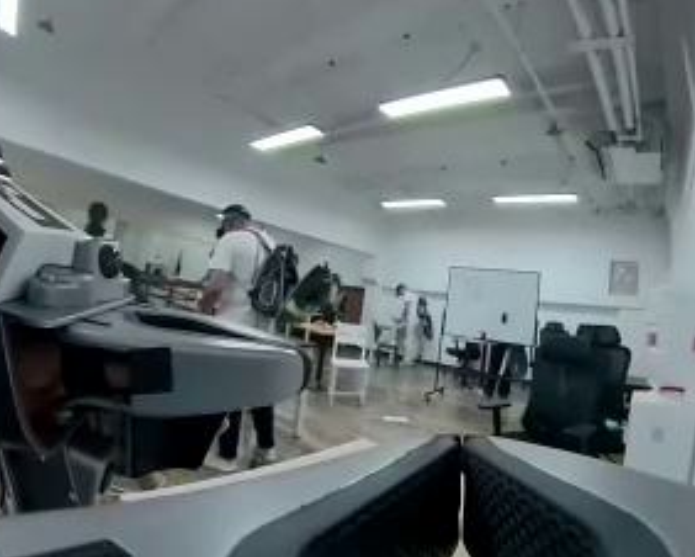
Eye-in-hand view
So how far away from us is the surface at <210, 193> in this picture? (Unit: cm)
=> 550.0 centimetres
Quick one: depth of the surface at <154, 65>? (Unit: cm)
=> 455.0 centimetres
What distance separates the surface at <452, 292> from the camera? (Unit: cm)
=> 448.1 centimetres
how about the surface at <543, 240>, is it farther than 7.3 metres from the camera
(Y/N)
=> N
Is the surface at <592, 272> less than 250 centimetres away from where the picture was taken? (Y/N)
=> N
